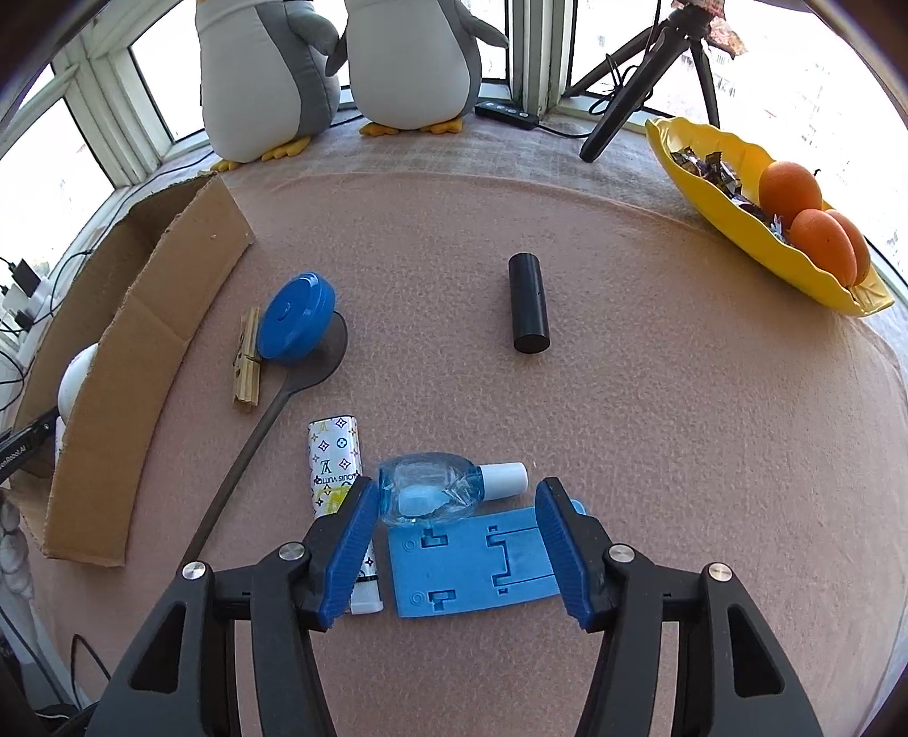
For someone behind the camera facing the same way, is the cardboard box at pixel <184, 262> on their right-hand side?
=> no
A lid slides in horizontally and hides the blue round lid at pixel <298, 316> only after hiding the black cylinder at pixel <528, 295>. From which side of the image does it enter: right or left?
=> right
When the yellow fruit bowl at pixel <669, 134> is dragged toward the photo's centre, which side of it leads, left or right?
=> left
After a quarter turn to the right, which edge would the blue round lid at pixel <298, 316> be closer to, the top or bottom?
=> top
